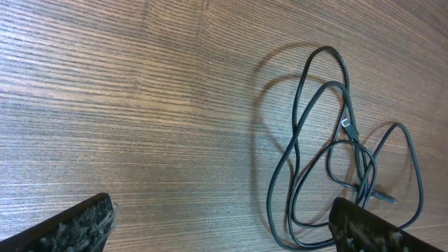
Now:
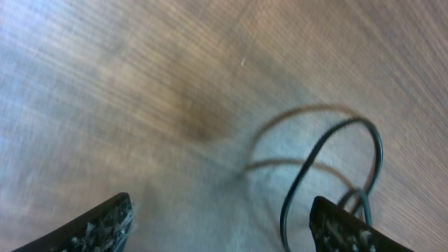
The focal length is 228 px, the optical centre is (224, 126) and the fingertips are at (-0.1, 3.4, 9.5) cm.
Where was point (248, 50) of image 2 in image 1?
[211, 52]
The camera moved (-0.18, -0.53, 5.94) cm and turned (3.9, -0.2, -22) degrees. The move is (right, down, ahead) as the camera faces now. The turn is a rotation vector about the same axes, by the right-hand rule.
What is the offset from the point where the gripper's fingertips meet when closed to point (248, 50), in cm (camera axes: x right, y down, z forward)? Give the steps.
Match in image 1: (211, 52)
Lens distortion: small
Without the rotation = (211, 52) rotated by (-3.9, 0.2, 22) degrees = (237, 69)
Parallax in y = 69 − 50 = 19 px
Pixels from centre = 69 − 126 = -57 px
Depth = (focal length × move down − pixels from centre × move ahead) / parallax = (228 × (-0.53) − (-57) × 5.94) / 19 = (-120.84 − (-338.58)) / 19 = 217.74 / 19 = 11.5 cm
Right of the camera = (x − centre x) × depth / focal length = (248 − 224) × 11.5 / 228 = 1.2 cm
Down from the camera = (y − centre y) × depth / focal length = (50 − 126) × 11.5 / 228 = -3.8 cm
From the fingertips = (right, down, depth) − fingertips = (1.2, -3.8, 11.5) − (-0.1, 3.4, 9.5) = (1.3, -7.2, 2.0) cm
Between the fingers? no
